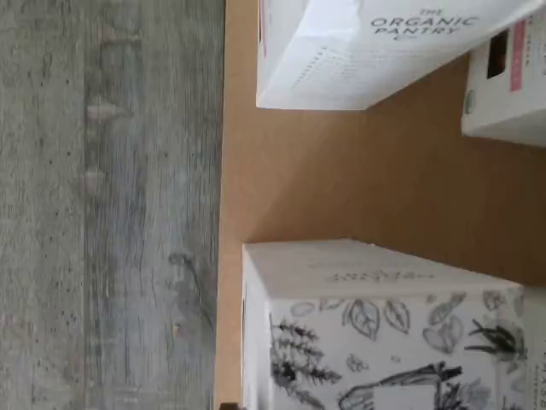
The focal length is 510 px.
Prompt: how about point 146,247, is it farther than 20 cm from the camera
Write 1 for yes and 0 for no.
Response: 1

Prompt: Which is nearest the camera out of point 138,118 and the reddish strip at 517,56?
Response: The reddish strip at 517,56.

Prompt: Give the depth of point 529,389 relative to the camera. (in cm)
Response: 24.3 cm.

Prompt: How far does point 482,232 lie from the point of view of this shot? (in cm)
Response: 31.6 cm.

Prompt: Depth reading at the tan deck at 383,178? (in cm)
Response: 31.1 cm.

Prompt: Where along the depth axis is point 426,165, counting from the camera? (in cm)
Response: 31.2 cm.

